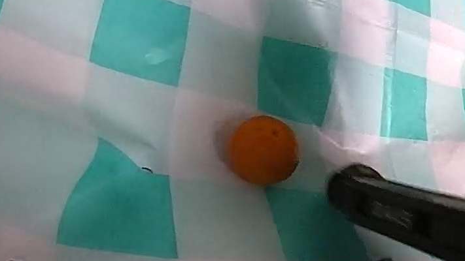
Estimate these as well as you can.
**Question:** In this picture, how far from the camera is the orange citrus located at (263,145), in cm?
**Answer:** roughly 22.5 cm

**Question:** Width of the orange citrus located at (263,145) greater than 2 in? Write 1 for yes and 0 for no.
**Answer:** 0

